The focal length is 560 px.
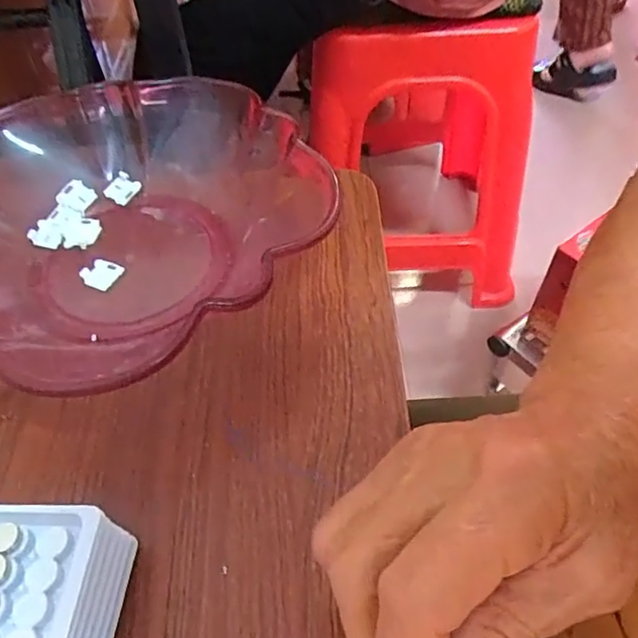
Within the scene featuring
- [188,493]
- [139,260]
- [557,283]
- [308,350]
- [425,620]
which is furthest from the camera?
[557,283]

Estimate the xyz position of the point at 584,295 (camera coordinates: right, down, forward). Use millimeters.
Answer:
(119, -11, 253)

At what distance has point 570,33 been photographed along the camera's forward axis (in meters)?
1.47

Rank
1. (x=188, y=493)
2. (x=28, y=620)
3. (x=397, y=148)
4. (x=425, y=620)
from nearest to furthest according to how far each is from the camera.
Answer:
1. (x=425, y=620)
2. (x=28, y=620)
3. (x=188, y=493)
4. (x=397, y=148)

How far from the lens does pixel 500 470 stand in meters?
0.15

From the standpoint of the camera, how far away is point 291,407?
0.959ft

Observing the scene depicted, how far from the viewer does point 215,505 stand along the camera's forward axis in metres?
0.26

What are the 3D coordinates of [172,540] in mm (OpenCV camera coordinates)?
(-65, 99, 249)

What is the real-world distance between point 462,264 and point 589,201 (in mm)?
1074

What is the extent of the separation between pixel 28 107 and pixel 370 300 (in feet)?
0.87

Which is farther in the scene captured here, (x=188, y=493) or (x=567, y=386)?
(x=188, y=493)

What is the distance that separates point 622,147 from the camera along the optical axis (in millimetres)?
1722

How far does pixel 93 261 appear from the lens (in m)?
0.35

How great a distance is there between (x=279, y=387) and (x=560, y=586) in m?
0.17

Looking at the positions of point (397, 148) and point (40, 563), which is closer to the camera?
point (40, 563)

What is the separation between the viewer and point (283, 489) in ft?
0.86

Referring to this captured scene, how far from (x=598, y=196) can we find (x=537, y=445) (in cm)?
189.7

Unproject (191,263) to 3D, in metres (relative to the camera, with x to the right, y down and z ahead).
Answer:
(-0.080, -0.035, 0.353)

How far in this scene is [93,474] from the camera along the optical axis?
0.889 ft

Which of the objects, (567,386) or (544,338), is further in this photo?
(544,338)

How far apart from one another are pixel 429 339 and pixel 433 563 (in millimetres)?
870

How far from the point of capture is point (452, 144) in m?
1.25
